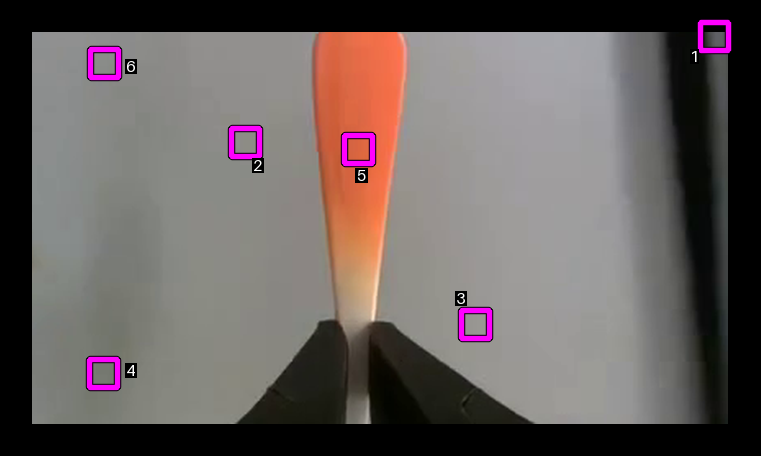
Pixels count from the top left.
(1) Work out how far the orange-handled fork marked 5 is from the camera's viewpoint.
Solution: 106 mm
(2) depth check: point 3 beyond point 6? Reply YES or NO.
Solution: YES
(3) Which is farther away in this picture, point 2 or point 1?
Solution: point 1
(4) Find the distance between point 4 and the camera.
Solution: 132 mm
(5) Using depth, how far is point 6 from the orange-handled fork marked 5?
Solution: 79 mm
